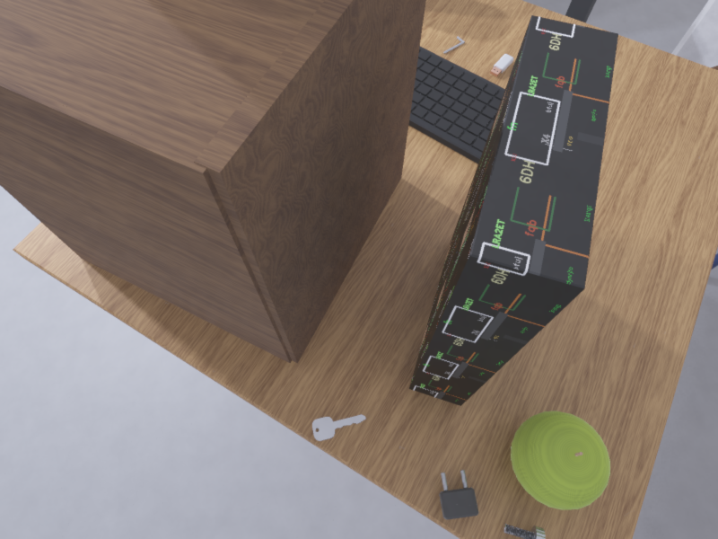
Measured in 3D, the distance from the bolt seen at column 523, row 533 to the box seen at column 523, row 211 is 13.1 in.
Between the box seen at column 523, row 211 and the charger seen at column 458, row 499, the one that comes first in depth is the box.
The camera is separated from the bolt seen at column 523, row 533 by 17.0 in.
